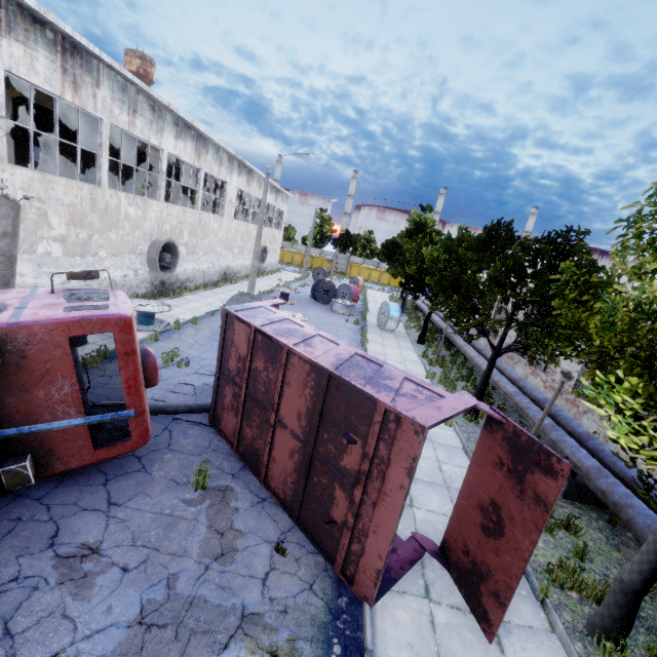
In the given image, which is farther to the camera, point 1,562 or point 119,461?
point 119,461

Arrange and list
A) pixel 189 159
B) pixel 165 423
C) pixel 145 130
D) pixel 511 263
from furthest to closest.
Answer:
pixel 189 159
pixel 145 130
pixel 511 263
pixel 165 423

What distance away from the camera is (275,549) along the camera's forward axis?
5457 millimetres

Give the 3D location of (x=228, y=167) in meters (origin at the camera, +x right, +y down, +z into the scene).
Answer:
(-7.52, -12.07, 24.69)

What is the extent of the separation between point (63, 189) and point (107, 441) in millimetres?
10783

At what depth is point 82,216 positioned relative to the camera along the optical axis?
13312 mm

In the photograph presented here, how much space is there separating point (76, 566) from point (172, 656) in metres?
1.95

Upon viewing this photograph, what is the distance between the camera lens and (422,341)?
2150cm

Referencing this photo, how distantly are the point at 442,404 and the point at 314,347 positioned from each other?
8.42ft

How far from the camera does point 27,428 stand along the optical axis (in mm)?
4688

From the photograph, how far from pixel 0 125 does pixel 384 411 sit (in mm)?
13892

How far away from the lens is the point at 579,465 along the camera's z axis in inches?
322

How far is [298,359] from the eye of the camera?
5887 mm

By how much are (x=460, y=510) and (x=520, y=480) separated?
58.5 inches

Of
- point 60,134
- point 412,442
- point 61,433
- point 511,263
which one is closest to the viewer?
point 412,442

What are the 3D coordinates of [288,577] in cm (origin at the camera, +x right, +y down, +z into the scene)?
(-62, 389, 513)

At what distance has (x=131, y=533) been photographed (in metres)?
5.30

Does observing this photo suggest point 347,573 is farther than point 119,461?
No

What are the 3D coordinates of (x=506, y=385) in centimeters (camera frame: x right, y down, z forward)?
(693, 222, 1277)

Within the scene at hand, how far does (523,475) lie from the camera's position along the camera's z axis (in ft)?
14.9

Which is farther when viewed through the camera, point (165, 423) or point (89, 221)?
point (89, 221)

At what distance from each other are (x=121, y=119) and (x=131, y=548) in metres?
16.4

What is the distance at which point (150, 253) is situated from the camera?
1772cm
